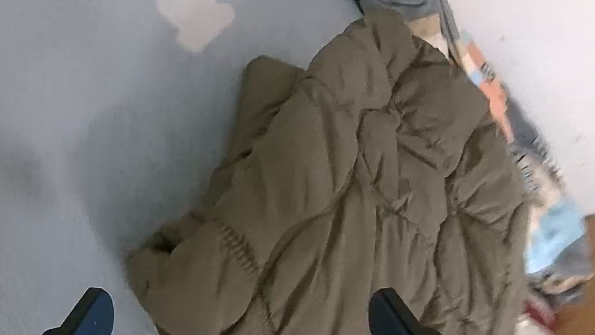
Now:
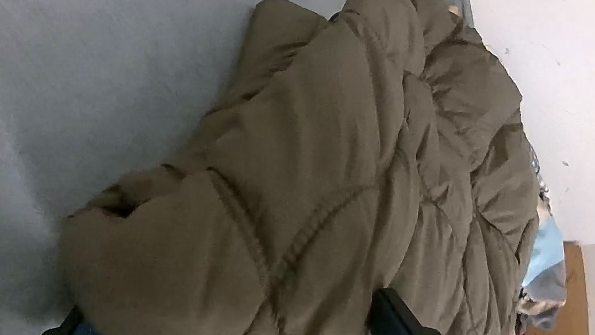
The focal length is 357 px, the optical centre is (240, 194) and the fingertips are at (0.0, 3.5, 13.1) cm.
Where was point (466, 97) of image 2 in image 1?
[433, 113]
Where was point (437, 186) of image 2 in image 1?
[397, 199]
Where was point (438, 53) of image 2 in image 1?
[405, 78]
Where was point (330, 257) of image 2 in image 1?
[296, 264]
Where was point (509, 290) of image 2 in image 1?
[496, 274]
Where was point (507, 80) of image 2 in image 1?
[472, 89]
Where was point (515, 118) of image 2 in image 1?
[486, 120]
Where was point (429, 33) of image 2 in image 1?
[394, 62]
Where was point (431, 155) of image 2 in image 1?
[388, 177]
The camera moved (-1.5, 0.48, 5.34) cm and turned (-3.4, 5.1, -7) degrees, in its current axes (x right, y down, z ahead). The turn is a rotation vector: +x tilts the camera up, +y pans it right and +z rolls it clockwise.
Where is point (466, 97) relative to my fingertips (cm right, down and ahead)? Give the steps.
Match in image 1: (433, 113)
Lens distortion: too large to triangulate
Depth ≈ 19.0 cm
Right of the camera ≈ 14.6 cm
Down from the camera ≈ -6.3 cm
Offset = (right, down, depth) - fingertips = (14.6, -6.3, 19.0) - (0.0, 3.5, 13.1) = (14.6, -9.8, 5.9) cm
If I closed now, would that point be between the fingertips? no
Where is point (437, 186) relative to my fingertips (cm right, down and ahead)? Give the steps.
Match in image 1: (397, 199)
Lens distortion: too large to triangulate
Depth ≈ 13.9 cm
Right of the camera ≈ 8.7 cm
Down from the camera ≈ -0.4 cm
Offset = (right, down, depth) - fingertips = (8.7, -0.4, 13.9) - (0.0, 3.5, 13.1) = (8.7, -3.9, 0.8) cm
If I closed now, would that point be between the fingertips? no
